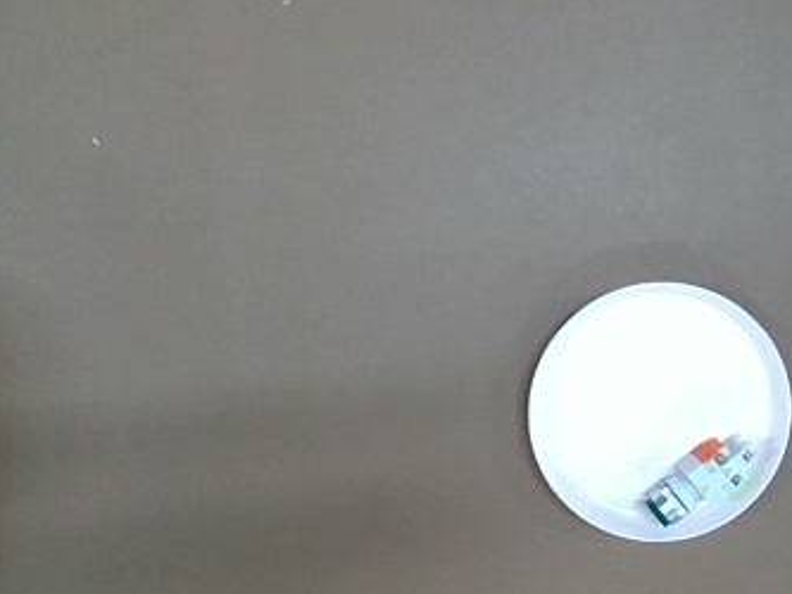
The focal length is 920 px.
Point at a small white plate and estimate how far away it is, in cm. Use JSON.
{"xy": [660, 369], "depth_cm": 65.3}
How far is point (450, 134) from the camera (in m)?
0.646
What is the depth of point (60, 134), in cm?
65.1
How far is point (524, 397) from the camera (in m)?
0.662
